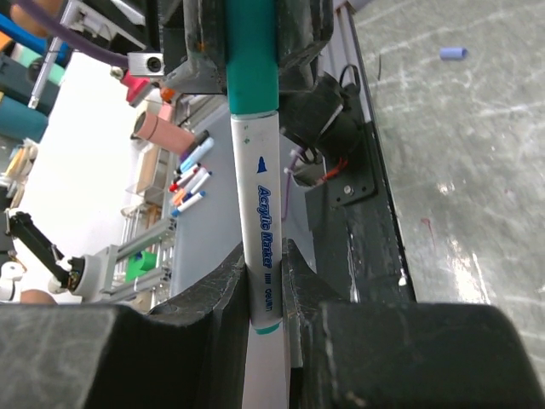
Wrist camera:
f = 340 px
In this picture, how far from the camera is the spot at pixel <493, 100>? Use a full sentence.
Answer: The range from the camera to the spot at pixel <493, 100> is 36.9cm.
Is the spot at pixel <200, 271> farther from the camera than the spot at pixel <130, 220>, or is it the other way around? Use a full sentence.
Answer: Of the spot at pixel <200, 271> and the spot at pixel <130, 220>, the more distant from the viewpoint is the spot at pixel <130, 220>.
The spot at pixel <375, 88> is further than the spot at pixel <528, 176> by how much? Use a full sentence.
Answer: The spot at pixel <375, 88> is farther from the camera than the spot at pixel <528, 176> by 17.3cm.
